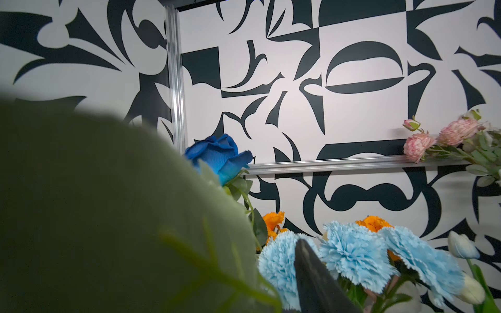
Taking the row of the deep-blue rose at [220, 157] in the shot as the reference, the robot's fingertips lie below it.
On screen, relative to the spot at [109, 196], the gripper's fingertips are lower.
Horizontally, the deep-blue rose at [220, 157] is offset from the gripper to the left.
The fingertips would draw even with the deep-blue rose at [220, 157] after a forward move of 7.3 centimeters.
